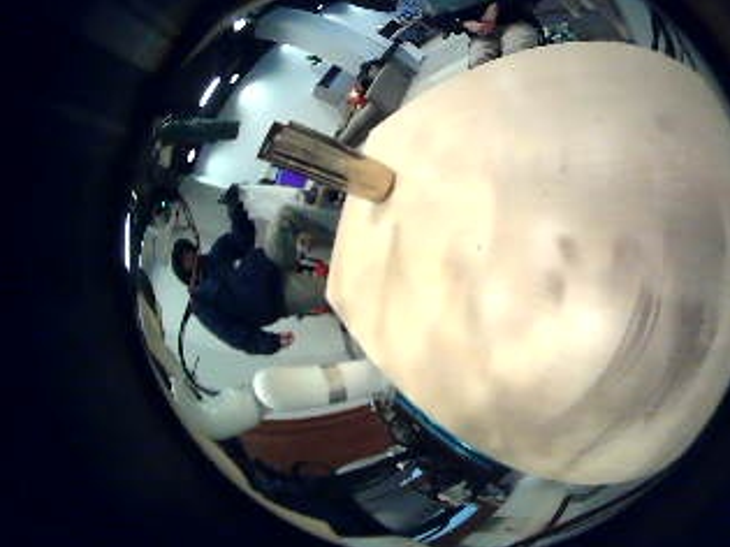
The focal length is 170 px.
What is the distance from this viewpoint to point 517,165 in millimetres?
132

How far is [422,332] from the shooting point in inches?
10.80

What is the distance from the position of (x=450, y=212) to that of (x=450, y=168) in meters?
0.089

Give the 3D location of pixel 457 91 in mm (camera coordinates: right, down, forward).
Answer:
(165, -425, 226)

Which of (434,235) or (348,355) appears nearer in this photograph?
(434,235)

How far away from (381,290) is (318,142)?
339mm

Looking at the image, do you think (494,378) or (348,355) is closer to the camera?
(494,378)

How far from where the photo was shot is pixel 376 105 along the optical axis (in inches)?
72.62

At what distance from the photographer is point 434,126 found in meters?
0.287

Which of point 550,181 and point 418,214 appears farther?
point 418,214

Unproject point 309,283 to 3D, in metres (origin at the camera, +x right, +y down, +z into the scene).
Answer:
(-0.325, 0.064, 1.068)

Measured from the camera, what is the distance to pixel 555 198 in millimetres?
95

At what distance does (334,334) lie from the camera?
2.268 metres

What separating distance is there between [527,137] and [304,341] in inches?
91.97

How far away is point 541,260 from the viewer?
11.6 centimetres

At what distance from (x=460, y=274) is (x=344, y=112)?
4.550m

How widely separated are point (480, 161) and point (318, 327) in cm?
233.4

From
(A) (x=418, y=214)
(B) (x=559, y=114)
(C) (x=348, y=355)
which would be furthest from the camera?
(C) (x=348, y=355)

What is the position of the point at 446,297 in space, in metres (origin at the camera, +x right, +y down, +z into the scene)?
(0.114, 0.039, 0.235)

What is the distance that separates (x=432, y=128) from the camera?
0.960 feet

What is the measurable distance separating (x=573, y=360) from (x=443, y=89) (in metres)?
0.624

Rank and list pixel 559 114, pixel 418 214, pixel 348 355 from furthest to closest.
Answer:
1. pixel 348 355
2. pixel 418 214
3. pixel 559 114

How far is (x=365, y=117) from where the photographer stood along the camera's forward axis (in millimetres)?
2172
